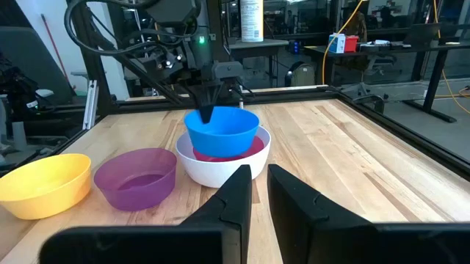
How far should I advance the hand so its fingertips are level with the white bowl at <209, 173>, in inches? Digits only. Answer: 7.9
the yellow bowl at <30, 201> less than 30 inches from the end effector fingertips Answer: yes
For alignment with the white bowl at <209, 173>, what lateral step should the arm take, in inches? Answer: left 2.0
For the next grasp on the blue bowl at <222, 138>, shift left or shift right? Answer: left
In the wrist camera image, does the gripper need to move up or down to point straight at the purple bowl at <134, 178>? Answer: down
Could you tell me how far to the left or right the purple bowl at <134, 178> is from the fingers, in inches? Answer: left 7.5
Estimate how far from the lens the blue bowl at <222, 138> is. Measure in inches. Digits only. Answer: 12.9
